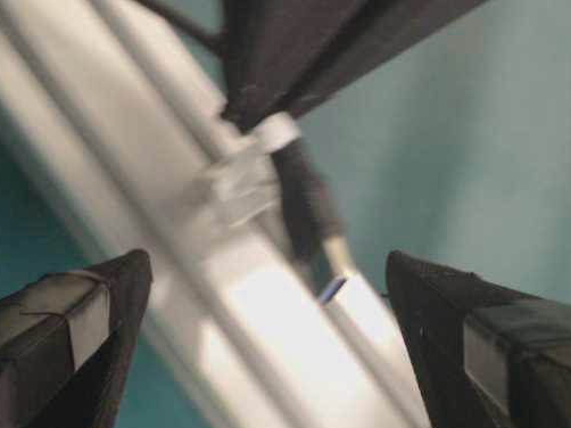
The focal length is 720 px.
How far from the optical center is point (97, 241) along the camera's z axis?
0.677 feet

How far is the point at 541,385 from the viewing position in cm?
9.5

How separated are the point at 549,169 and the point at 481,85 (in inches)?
1.79

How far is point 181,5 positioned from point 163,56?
6.3 cm

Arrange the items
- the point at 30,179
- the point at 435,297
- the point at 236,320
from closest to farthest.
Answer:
the point at 435,297, the point at 236,320, the point at 30,179

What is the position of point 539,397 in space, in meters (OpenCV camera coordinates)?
(0.034, 0.024, 0.095)

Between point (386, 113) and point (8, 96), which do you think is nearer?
point (8, 96)

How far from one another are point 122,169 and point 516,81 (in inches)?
7.47

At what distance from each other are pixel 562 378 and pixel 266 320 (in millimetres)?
119

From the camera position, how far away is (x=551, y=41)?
0.34 meters

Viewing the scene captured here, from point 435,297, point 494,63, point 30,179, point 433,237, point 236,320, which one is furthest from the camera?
point 494,63

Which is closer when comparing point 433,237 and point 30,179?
point 30,179

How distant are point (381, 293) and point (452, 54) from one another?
0.391 feet

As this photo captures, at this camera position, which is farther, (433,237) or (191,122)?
(433,237)

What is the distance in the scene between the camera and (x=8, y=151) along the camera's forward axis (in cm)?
23.1

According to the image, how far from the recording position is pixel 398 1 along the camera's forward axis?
13.1 cm

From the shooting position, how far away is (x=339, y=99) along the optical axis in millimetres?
284

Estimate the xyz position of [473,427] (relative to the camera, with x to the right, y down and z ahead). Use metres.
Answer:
(0.034, 0.038, 0.129)

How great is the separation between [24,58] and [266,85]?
99 millimetres

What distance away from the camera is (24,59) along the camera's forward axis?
0.21 m

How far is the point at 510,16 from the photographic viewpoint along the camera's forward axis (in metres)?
0.33

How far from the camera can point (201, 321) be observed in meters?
0.20

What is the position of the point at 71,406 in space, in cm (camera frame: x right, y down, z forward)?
(-3.8, 3.4, 12.9)
